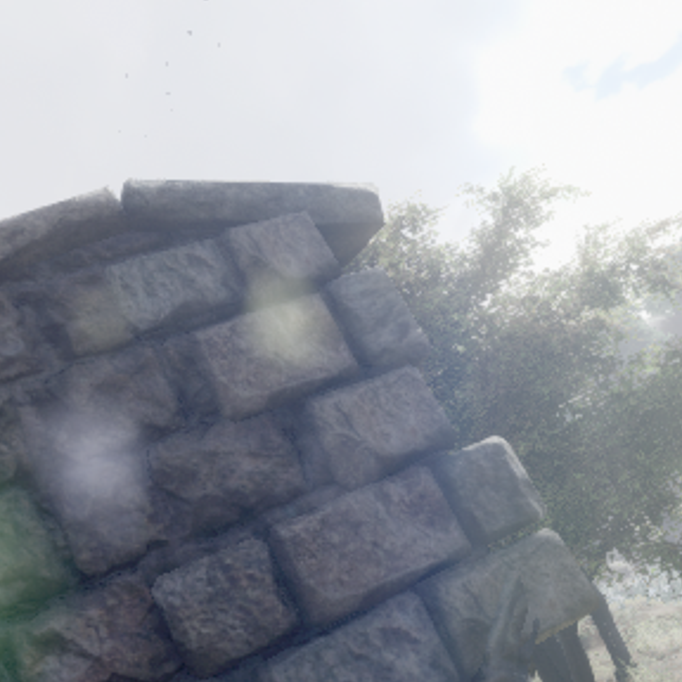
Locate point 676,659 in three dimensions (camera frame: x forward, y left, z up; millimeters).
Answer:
(17381, -6932, -6839)

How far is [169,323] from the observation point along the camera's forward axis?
3078 mm

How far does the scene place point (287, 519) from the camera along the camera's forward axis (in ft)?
9.32

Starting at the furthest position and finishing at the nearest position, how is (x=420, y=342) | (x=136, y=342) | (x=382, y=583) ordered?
(x=420, y=342) → (x=136, y=342) → (x=382, y=583)

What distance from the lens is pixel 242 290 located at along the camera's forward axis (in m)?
3.29

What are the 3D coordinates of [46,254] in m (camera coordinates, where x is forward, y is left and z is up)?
(3.03, 1.24, 0.36)

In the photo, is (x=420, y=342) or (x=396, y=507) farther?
(x=420, y=342)

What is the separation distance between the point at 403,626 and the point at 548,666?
1176 centimetres

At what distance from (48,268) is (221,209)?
83cm

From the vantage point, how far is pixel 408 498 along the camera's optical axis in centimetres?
302

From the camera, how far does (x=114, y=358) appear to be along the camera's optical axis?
2.93 metres

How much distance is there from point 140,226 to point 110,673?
1.83 m

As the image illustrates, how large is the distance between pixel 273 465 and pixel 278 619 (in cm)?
60

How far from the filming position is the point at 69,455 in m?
2.68

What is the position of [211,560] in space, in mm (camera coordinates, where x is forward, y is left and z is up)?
(2620, 467, -782)

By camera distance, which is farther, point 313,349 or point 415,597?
point 313,349

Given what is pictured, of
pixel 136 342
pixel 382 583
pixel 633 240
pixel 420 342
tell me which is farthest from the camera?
pixel 633 240

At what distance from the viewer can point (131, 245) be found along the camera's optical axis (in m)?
3.21

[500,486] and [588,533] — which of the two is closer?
[500,486]

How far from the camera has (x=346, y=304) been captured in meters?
3.38

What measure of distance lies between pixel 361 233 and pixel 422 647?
6.26 ft

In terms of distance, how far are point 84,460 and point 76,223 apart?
1.06m

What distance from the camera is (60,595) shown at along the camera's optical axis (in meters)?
2.44
